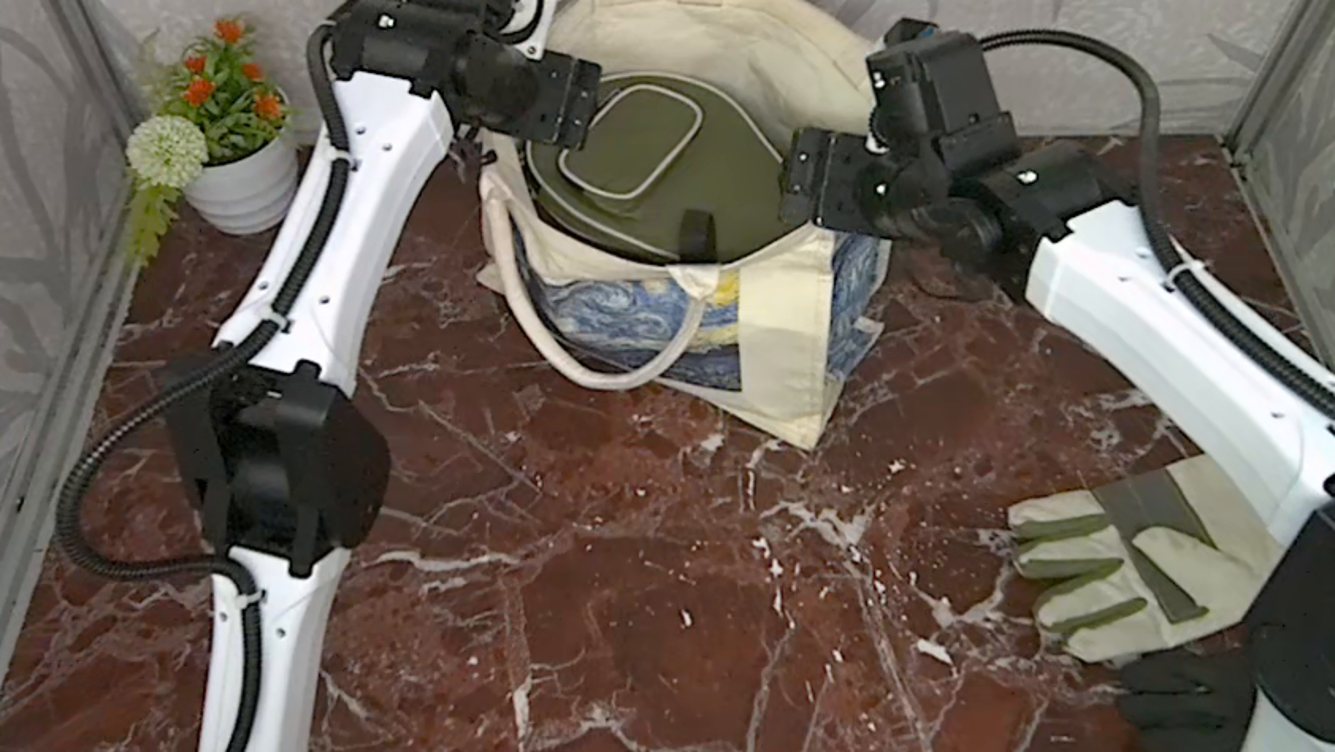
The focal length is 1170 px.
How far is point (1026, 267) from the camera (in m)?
0.603
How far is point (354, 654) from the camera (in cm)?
89.2
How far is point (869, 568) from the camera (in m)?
0.934
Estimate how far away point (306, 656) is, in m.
0.651
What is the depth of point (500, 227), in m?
0.882
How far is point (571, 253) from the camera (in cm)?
82.4
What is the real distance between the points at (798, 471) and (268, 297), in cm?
53.6
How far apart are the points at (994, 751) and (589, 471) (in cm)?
37.6
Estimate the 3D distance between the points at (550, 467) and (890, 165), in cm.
41.6
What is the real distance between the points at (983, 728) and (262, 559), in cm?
54.1
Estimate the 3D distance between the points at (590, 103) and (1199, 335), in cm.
45.0
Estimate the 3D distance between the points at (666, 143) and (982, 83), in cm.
35.7
